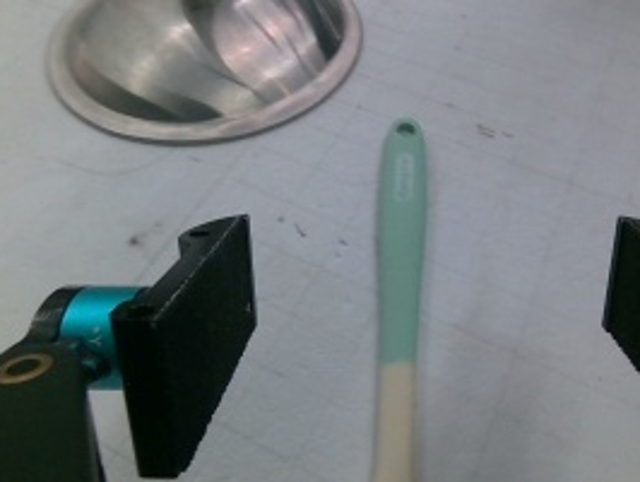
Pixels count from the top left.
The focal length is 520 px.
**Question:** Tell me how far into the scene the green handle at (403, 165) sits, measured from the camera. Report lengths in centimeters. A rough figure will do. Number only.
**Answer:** 21

